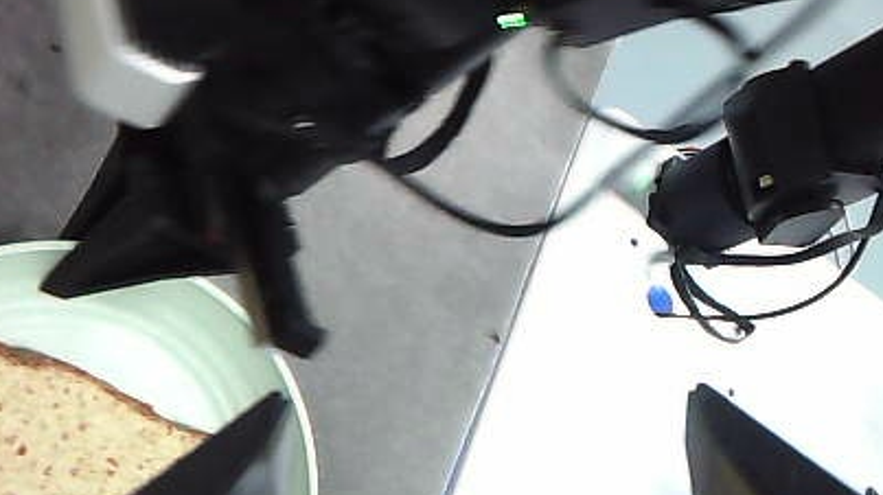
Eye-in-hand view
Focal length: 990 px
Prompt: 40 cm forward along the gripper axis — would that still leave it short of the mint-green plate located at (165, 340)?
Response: no

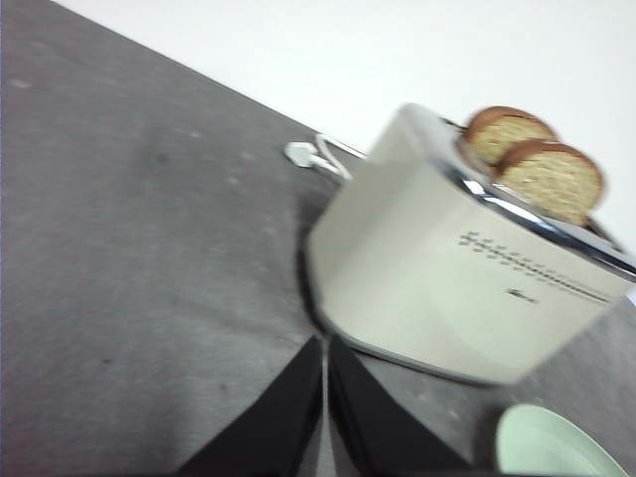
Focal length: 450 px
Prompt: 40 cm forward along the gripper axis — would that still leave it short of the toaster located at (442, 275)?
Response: no

